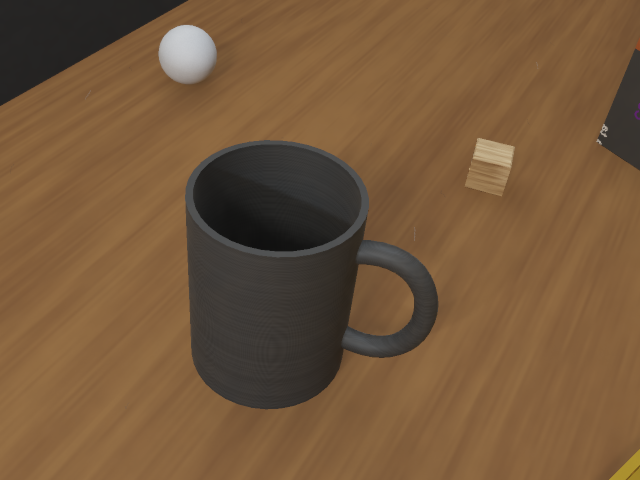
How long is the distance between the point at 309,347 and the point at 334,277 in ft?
0.126

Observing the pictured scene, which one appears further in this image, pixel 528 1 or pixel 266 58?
pixel 528 1

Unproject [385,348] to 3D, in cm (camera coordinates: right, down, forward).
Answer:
(2.9, 4.8, 32.7)

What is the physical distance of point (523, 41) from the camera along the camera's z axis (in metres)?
0.621

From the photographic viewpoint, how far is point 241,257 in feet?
0.888

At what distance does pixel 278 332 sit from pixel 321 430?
0.058m

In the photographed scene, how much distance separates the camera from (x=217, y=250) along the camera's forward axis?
27.5cm

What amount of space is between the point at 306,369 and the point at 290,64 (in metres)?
0.304

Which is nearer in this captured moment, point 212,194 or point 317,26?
point 212,194

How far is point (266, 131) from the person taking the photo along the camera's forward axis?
49.0cm

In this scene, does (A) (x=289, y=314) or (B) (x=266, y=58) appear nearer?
(A) (x=289, y=314)

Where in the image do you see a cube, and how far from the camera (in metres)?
(490, 167), 0.450 metres

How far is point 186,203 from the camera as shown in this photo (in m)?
0.285

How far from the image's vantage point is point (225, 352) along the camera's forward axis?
312 millimetres

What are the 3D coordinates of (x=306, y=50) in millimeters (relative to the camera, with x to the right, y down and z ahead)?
(-10, -147, 576)

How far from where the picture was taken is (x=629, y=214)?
0.460 m

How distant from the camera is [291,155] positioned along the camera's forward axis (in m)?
0.323

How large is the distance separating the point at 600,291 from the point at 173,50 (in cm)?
30.8
